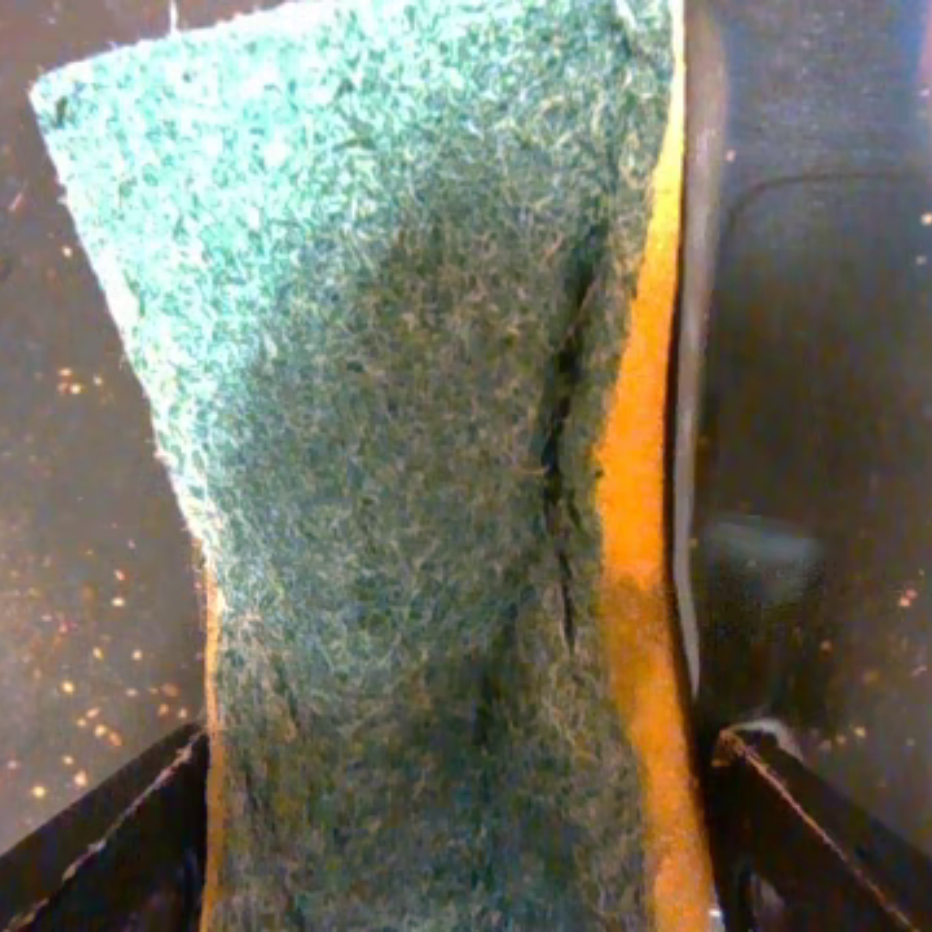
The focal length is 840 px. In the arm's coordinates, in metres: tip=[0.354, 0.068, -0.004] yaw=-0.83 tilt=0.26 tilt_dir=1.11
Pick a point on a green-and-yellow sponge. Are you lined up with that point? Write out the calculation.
Green-and-yellow sponge: pixel (392, 389)
Going straight down, the gripper lands at: (461, 771)
Error right in the picture ≈ -0.007 m
Error up in the picture ≈ 0.043 m
Picture right, in the arm's axes = (cos(yaw), sin(yaw)) = (cos(-0.83), sin(-0.83)) = (0.675, -0.738)
Picture up, in the arm's axes = (-sin(yaw), cos(yaw)) = (0.738, 0.675)
Move = error right × picture right + error up × picture up = -0.007 × (0.675, -0.738) + 0.043 × (0.738, 0.675) = (0.027, 0.034) m
Target = tip + move = (0.354, 0.068) + (0.027, 0.034) = (0.381, 0.102) m
Length of the move = √(0.027² + 0.034²) = 0.043 m
Lined up (within 0.02 m)? 0.043 ≥ 0.02, so no
